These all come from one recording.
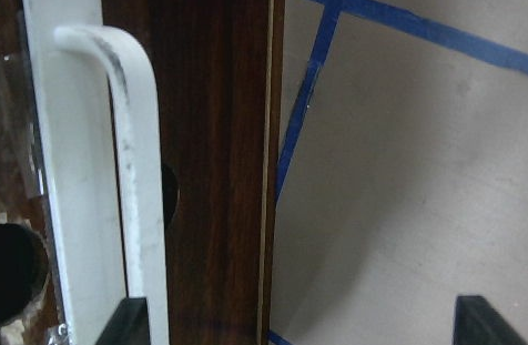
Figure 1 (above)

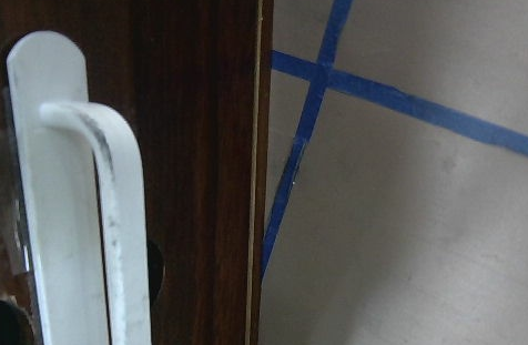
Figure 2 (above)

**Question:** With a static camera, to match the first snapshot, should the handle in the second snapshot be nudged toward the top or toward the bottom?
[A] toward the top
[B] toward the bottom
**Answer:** A

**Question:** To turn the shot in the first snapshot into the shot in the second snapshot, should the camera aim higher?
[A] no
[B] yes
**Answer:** B

